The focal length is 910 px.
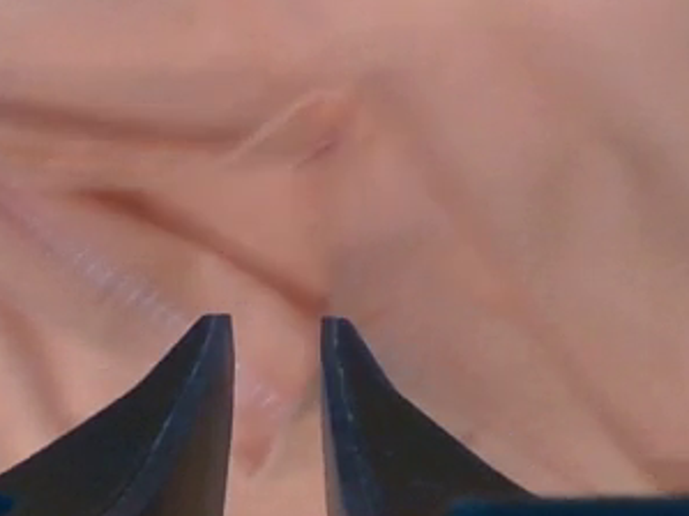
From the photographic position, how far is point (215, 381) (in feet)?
0.390

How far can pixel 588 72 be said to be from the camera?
0.500 feet

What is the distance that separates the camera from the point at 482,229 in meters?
0.163

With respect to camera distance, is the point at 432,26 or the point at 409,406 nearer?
the point at 409,406

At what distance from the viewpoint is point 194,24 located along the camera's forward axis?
170 millimetres

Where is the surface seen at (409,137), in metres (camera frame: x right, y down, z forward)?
(0.011, -0.022, 0.162)

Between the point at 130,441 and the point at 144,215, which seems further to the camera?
the point at 144,215

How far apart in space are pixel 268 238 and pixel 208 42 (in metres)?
0.039

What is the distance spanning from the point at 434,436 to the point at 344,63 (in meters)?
0.085

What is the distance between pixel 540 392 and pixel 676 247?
36 mm

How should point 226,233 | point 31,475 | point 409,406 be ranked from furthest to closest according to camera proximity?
point 226,233, point 409,406, point 31,475

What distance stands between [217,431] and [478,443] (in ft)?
0.220

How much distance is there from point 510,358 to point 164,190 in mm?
73

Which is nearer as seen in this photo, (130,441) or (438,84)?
(130,441)

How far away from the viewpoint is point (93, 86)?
17.6 centimetres

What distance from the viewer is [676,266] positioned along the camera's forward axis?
0.160 m

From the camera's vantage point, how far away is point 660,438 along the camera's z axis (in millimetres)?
172

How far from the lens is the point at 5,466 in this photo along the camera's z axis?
202 mm

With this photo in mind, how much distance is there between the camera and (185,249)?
0.581 ft

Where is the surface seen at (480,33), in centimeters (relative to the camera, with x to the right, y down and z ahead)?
(2.3, -3.9, 15.6)

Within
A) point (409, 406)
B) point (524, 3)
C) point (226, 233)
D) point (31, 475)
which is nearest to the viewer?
point (31, 475)

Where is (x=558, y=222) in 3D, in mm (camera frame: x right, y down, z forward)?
(38, -6, 161)

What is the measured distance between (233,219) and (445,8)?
0.056 metres
